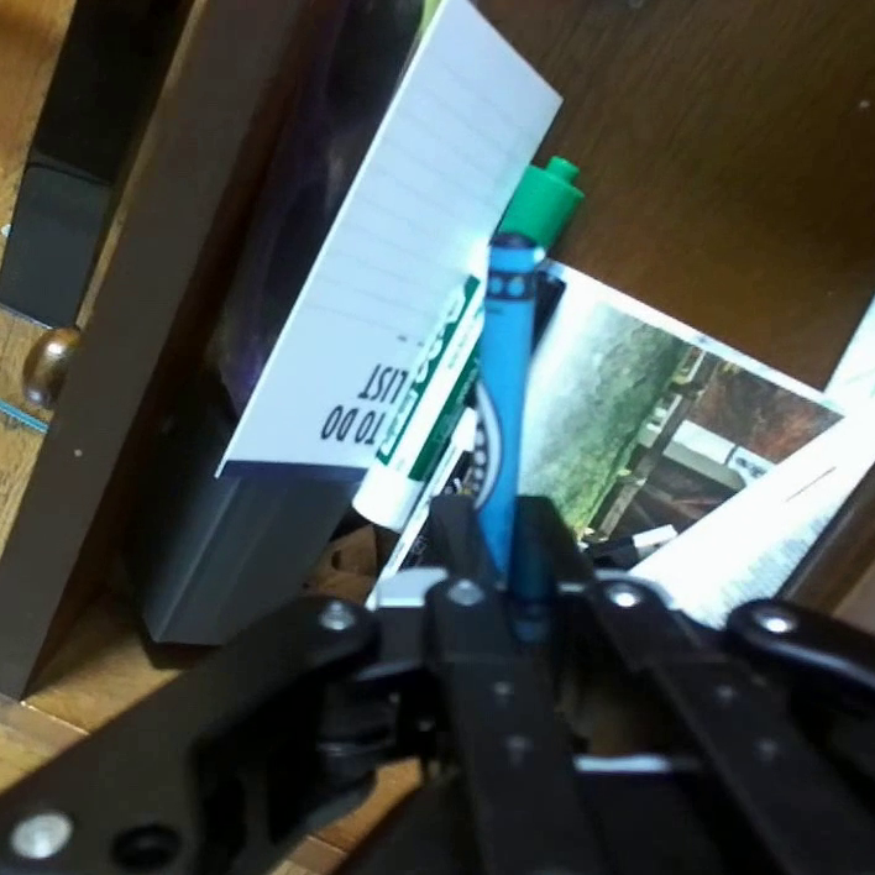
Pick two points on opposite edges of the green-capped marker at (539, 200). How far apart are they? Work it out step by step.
Actual span ≈ 1.7 cm
Endpoints: (517, 187), (569, 218)
Span in pixels = √((569 − 517)² + (218 − 187)²) = 61 px
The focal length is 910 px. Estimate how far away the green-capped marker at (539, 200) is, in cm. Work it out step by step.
Depth = focal length × actual span / span in pixels = 910 × 1.7 / 61 = 25.4 cm
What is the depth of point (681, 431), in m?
0.283
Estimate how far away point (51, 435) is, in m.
0.238
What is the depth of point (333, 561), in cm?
31.2
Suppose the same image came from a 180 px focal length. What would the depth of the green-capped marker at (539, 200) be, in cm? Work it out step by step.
Depth = focal length × actual span / span in pixels = 180 × 1.7 / 61 = 5.0 cm
